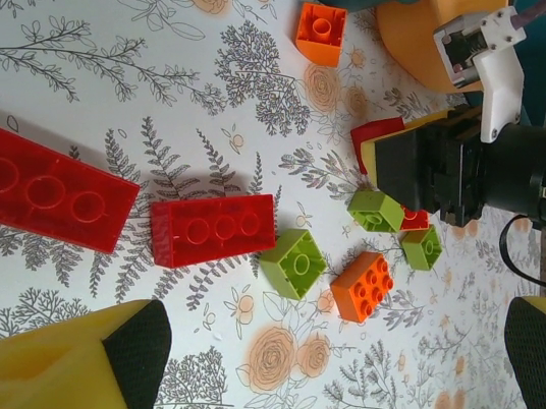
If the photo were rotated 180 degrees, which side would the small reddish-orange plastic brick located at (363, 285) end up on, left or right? left
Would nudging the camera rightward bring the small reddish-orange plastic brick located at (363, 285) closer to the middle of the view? yes
